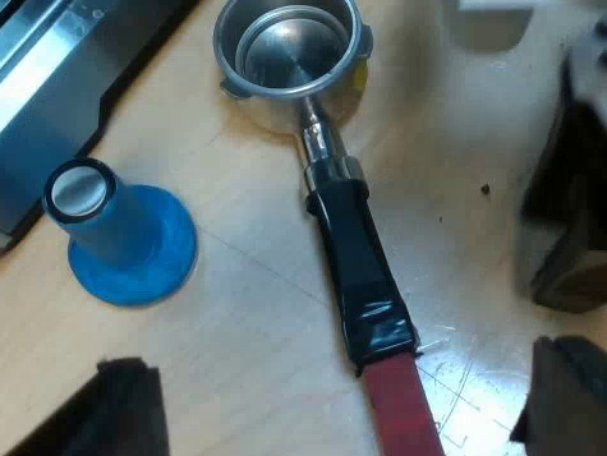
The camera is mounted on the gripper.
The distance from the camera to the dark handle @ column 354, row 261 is 28.9cm.
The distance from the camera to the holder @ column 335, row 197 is 30.0cm.
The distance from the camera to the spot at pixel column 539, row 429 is 11.5cm.
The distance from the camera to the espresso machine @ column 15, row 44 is 29.5cm.
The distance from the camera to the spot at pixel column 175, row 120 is 34.4cm.
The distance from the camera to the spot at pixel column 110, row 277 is 30.7cm.
